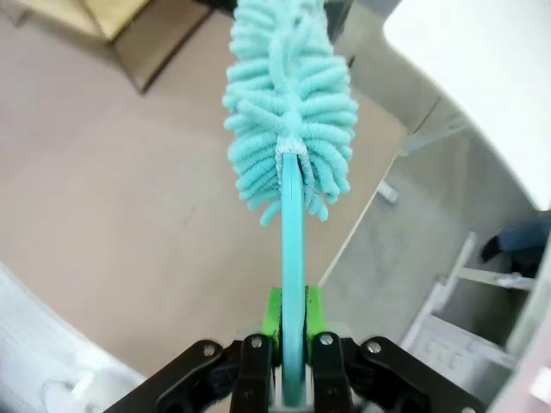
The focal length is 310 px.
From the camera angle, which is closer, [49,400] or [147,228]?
[147,228]

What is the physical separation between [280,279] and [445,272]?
53.46 inches

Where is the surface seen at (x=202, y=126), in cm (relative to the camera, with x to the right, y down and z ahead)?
(-10.9, -13.1, 45.1)

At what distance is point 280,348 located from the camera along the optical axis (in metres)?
0.12

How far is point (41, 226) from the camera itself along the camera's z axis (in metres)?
0.41

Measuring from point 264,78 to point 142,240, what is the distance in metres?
0.37

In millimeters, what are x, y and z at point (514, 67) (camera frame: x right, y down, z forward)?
(616, -374, 561)

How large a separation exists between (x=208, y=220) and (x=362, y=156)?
26.0 centimetres

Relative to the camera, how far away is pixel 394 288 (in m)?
1.41

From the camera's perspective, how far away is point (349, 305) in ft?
4.54

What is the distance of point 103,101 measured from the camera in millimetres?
432

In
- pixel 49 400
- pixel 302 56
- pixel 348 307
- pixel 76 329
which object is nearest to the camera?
pixel 302 56

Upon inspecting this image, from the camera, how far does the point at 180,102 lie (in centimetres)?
44.8

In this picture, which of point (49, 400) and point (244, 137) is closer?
point (244, 137)

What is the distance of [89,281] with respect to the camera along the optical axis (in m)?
0.42

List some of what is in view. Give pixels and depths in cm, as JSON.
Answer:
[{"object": "teal duster", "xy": [291, 112], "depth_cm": 13.0}]

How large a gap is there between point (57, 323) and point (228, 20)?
2.319 ft

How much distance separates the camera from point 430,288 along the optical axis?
1440 millimetres
